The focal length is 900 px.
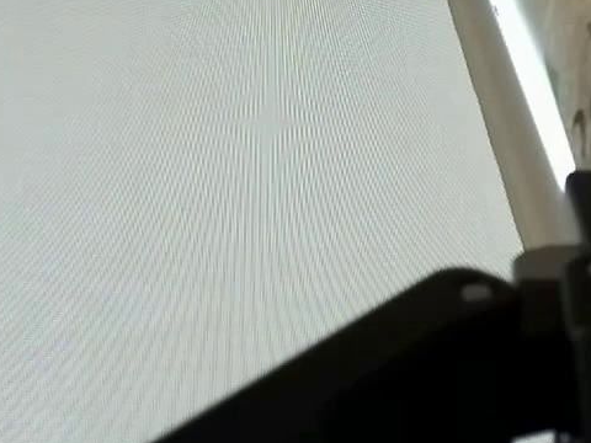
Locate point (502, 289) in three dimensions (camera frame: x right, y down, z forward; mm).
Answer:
(28, 9, 121)

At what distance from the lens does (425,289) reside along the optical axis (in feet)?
0.397

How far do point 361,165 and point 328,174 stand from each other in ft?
0.089

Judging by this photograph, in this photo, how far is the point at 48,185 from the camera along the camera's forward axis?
64.8cm

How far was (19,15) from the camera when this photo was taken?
771 millimetres

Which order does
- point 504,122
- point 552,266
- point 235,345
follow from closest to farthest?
point 552,266, point 235,345, point 504,122

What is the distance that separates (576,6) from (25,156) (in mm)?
524

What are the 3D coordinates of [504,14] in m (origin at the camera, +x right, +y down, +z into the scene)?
(0.183, -0.183, 0.770)

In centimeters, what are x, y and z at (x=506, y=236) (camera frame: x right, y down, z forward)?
(15.1, 1.2, 63.7)

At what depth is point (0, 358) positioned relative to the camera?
1.828 feet

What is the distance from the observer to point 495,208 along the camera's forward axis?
65.4 centimetres

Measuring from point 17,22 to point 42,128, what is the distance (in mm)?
129

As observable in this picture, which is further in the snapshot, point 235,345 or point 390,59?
point 390,59

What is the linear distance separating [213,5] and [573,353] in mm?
735

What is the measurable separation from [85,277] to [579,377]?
0.526 m

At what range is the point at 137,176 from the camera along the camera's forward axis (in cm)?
65.7

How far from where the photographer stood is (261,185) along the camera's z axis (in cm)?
65.7

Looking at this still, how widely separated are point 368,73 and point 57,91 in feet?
0.791

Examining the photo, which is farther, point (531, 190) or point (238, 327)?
point (531, 190)

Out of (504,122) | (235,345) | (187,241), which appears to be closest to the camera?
(235,345)

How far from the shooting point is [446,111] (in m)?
0.724

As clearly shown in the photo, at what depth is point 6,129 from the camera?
0.680 m

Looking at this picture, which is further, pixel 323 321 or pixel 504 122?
pixel 504 122
